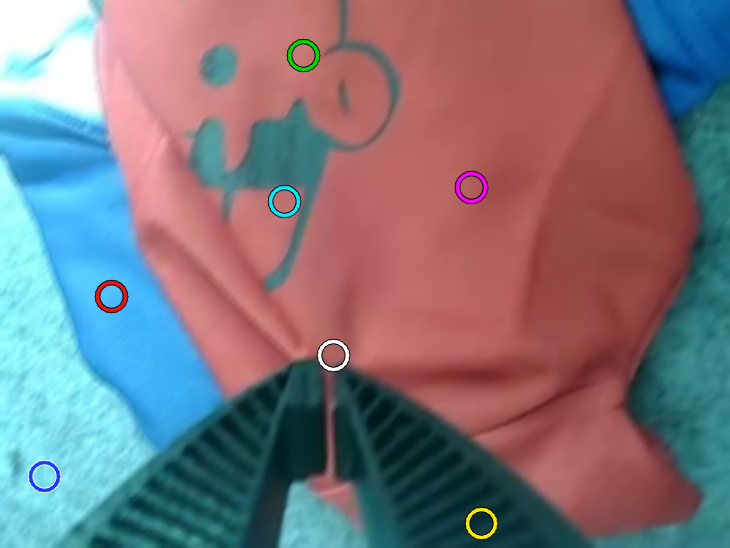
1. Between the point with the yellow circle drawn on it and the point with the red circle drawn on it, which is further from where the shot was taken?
the point with the red circle drawn on it
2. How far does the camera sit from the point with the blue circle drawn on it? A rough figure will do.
251 millimetres
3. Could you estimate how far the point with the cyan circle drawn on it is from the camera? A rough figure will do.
189 millimetres
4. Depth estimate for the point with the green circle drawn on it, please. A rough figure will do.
192 millimetres
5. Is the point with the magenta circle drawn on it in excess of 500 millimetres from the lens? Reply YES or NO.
NO
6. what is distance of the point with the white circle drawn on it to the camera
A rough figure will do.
188 millimetres
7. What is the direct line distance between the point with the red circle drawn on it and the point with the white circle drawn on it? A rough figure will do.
72 millimetres
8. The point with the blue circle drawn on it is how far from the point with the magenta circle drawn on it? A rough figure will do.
170 millimetres
